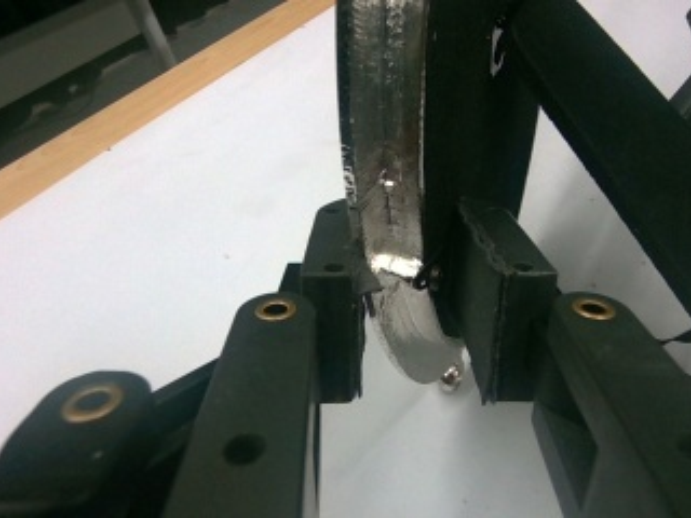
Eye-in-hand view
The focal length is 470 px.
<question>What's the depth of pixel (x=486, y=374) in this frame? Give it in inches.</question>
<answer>3.4</answer>
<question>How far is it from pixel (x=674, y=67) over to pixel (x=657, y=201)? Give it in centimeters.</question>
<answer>24.9</answer>
